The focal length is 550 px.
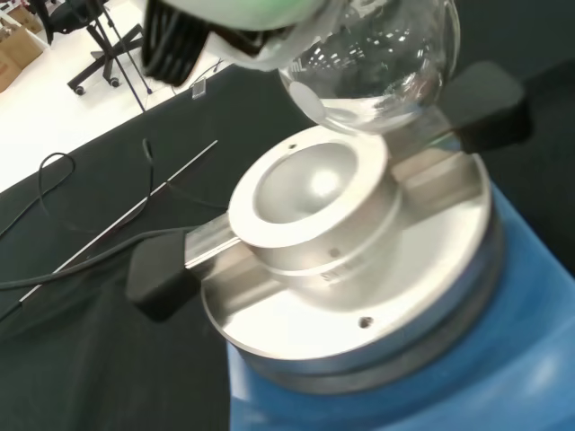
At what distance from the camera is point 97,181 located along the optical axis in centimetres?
63.9

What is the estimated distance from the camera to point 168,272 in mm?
245

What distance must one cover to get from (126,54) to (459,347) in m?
3.25

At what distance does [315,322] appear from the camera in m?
0.22

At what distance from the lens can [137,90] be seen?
2.86 m

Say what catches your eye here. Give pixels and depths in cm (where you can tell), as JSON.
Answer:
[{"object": "round well", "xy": [306, 190], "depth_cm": 24.5}, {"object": "flask bulb", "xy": [377, 58]}]

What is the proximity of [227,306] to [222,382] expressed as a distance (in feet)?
0.38

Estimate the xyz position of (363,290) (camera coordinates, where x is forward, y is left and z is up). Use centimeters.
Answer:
(21.6, -2.9, -2.9)

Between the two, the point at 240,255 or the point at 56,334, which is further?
the point at 56,334

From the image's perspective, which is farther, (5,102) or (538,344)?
(5,102)

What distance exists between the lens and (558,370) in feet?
0.64

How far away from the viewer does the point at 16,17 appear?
392.7cm

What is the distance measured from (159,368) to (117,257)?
160 millimetres

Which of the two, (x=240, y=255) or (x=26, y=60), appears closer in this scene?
(x=240, y=255)

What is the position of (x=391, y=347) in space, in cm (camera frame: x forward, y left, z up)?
(20.4, -3.8, -4.9)

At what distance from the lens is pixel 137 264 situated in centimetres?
25.7

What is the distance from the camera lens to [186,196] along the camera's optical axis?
0.52 m

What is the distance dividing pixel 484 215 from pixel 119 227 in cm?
40.7
